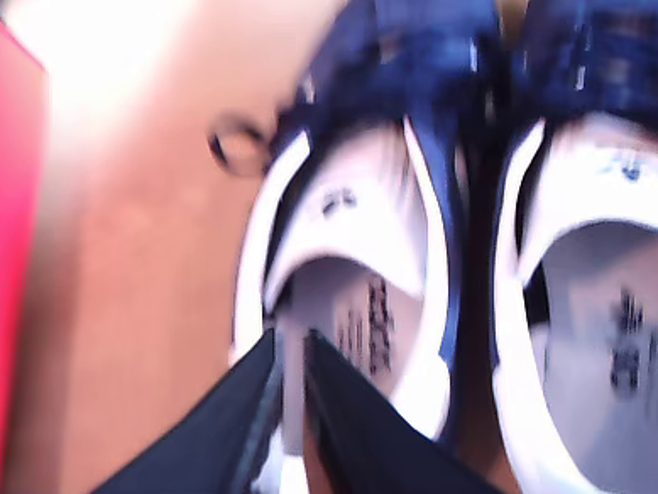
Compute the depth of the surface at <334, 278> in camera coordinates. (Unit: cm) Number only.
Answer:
31.5
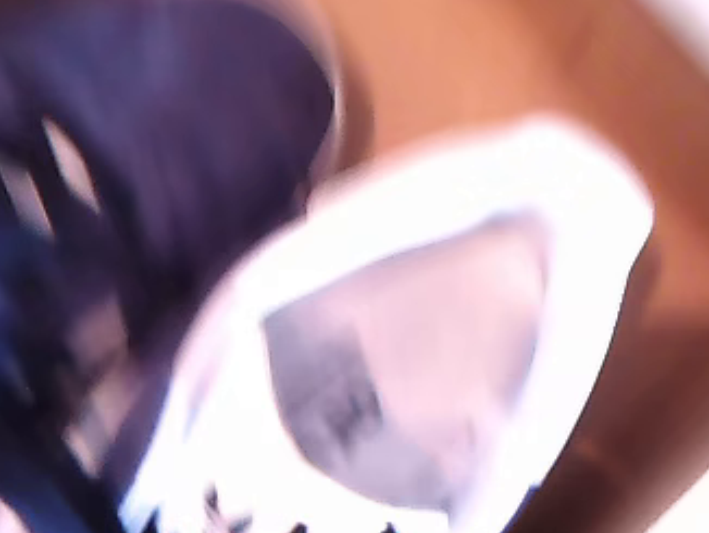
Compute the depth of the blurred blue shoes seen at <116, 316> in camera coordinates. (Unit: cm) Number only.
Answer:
23.1
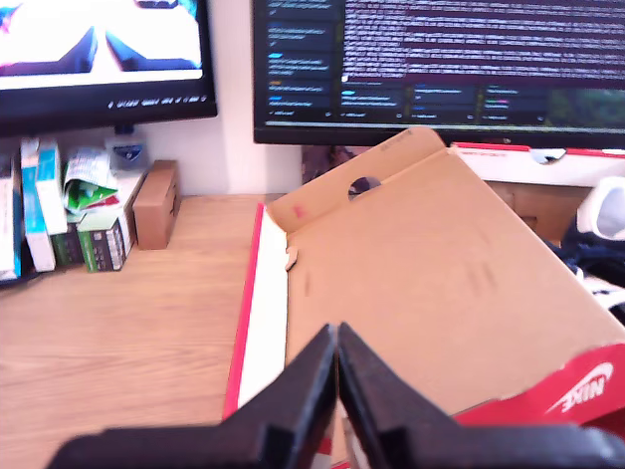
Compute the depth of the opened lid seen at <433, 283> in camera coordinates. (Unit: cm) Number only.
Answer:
31.4
